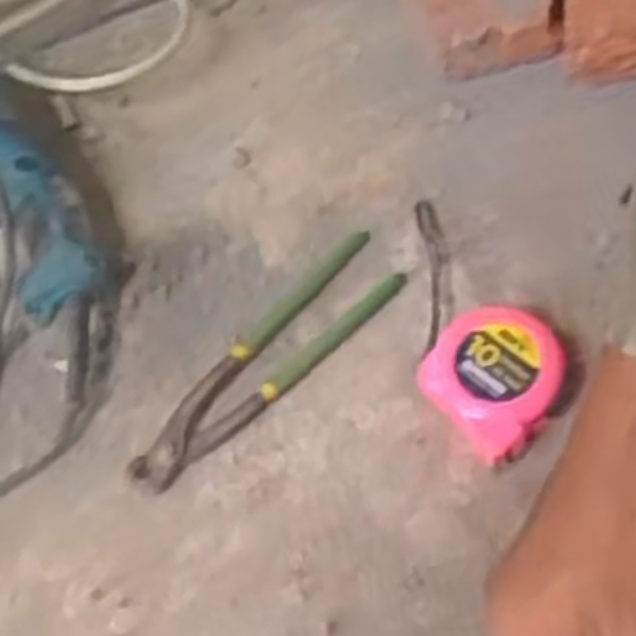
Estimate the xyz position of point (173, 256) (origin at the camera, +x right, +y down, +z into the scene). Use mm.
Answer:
(-98, -42, 898)

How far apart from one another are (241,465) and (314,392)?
0.220ft

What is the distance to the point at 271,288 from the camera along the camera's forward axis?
0.887m

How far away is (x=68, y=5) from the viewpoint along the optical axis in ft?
3.201

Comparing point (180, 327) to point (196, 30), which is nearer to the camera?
point (180, 327)

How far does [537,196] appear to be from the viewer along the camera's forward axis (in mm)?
903

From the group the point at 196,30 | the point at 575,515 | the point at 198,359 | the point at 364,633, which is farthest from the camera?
the point at 196,30

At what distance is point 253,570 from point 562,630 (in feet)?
1.161

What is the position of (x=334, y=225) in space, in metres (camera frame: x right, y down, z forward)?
(0.012, -0.065, 0.904)

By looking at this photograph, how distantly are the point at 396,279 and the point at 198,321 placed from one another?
0.446 ft

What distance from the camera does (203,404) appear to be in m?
0.832

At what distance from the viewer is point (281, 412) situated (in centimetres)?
83.4

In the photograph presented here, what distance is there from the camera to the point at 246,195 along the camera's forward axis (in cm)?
91.2

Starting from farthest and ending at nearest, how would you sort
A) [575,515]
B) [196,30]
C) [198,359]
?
[196,30]
[198,359]
[575,515]

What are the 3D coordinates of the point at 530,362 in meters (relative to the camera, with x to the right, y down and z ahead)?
(0.133, 0.028, 0.793)

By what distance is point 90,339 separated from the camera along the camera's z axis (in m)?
0.868

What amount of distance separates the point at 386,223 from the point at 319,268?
58 millimetres

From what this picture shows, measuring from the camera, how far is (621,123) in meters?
0.927

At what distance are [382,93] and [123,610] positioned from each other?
0.421 m

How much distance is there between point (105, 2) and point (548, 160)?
0.354m

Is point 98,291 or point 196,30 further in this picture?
point 196,30

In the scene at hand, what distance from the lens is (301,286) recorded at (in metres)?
0.884

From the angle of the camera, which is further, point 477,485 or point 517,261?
point 517,261
